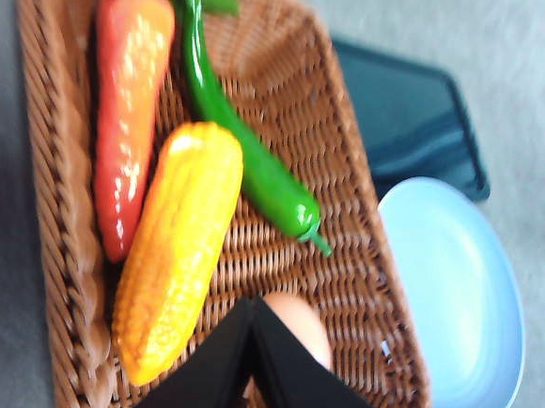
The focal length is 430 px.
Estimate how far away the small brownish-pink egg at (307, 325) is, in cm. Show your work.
Physical size ≈ 4.5 cm
Edges: (279, 293), (332, 353)
Size in the image = √((332 - 279)² + (353 - 293)²) = 80 px
Depth = focal length × physical size / size in the image = 430 × 4.5 / 80 = 24.2 cm
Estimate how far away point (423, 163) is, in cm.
42.8
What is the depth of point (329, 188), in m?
0.29
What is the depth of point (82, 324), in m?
0.17
